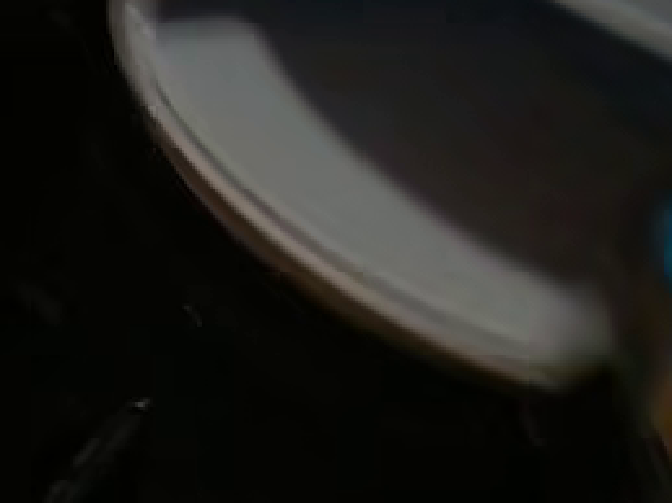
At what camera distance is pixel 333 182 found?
282mm

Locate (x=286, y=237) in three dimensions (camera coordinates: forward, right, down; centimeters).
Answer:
(27.3, -1.3, -0.4)

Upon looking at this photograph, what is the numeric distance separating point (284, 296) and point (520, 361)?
6.3cm

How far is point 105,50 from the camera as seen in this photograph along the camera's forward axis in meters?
0.327

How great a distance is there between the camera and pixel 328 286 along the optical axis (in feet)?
0.884

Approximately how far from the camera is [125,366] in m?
0.238

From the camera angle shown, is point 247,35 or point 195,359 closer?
point 195,359

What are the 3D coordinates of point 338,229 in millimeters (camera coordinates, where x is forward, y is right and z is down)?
(272, 1, -6)

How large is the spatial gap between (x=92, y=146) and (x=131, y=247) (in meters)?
0.041

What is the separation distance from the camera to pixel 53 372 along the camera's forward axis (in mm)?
230

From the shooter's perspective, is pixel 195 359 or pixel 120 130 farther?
pixel 120 130

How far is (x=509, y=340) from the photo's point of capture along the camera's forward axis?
0.835ft

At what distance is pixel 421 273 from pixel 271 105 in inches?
2.66

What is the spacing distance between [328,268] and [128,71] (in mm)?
85

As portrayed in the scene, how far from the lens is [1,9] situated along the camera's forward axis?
1.066 feet

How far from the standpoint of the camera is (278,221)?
0.900 feet

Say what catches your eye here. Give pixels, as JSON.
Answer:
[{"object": "white tub", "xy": [390, 211]}]
